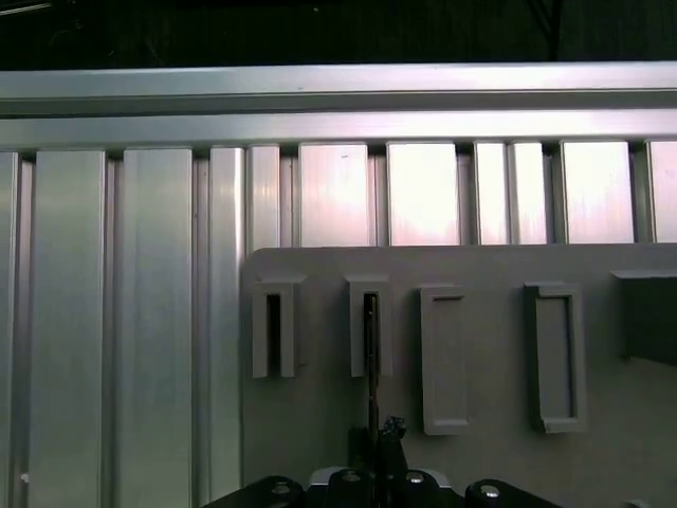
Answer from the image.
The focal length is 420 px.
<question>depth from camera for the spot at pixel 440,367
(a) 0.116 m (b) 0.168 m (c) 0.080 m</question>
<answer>(b)</answer>
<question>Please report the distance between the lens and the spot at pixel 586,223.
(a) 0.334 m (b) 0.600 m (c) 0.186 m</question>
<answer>(c)</answer>
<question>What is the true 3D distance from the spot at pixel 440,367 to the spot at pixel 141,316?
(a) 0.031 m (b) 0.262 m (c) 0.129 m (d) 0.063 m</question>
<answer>(c)</answer>
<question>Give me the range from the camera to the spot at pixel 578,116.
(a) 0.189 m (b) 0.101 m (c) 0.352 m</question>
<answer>(a)</answer>
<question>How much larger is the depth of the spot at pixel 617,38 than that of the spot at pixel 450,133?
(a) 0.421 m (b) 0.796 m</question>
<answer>(b)</answer>
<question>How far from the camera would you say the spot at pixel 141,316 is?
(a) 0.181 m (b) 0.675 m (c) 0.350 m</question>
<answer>(a)</answer>
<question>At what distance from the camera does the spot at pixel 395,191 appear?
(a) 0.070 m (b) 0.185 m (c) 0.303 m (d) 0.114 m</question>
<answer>(b)</answer>
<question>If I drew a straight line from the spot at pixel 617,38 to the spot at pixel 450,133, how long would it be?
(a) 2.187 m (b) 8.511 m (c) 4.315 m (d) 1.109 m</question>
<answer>(d)</answer>
